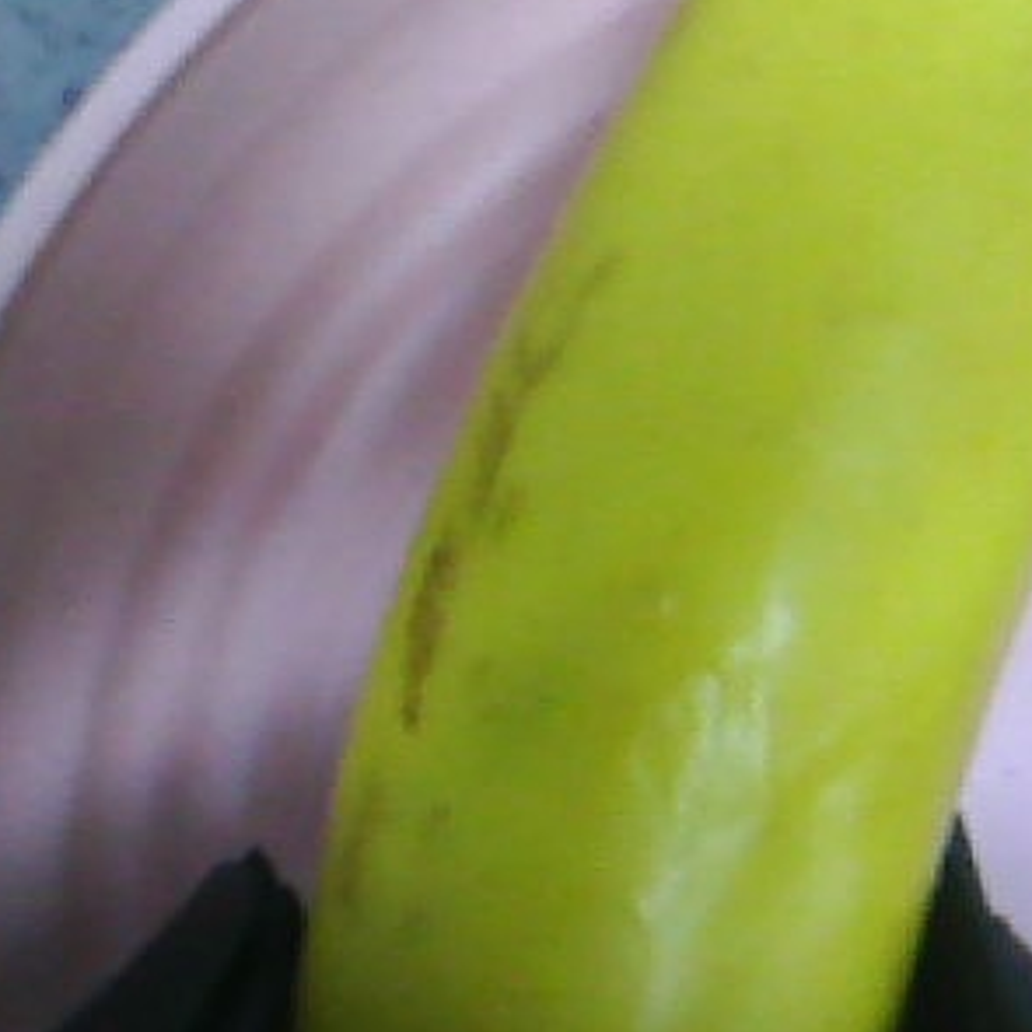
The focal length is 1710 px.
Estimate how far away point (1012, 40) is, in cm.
10.8
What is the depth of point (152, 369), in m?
0.129
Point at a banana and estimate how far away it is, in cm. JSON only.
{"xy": [820, 337], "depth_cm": 10.2}
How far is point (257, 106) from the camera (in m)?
0.126
